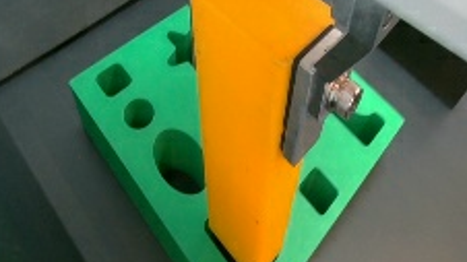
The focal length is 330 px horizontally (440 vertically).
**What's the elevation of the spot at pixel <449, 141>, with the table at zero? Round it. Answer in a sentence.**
The spot at pixel <449, 141> is 0 centimetres above the table.

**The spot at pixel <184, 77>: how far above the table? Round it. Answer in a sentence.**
Relative to the table, the height of the spot at pixel <184, 77> is 5 centimetres.

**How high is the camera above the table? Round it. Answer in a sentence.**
The camera is 28 centimetres above the table.

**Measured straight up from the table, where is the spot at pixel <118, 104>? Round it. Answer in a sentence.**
Measured up from the table, the spot at pixel <118, 104> is at 5 centimetres.

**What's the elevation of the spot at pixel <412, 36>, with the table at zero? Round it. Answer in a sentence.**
Relative to the table, the height of the spot at pixel <412, 36> is 3 centimetres.

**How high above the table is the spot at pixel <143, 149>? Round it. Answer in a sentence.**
Relative to the table, the height of the spot at pixel <143, 149> is 5 centimetres.

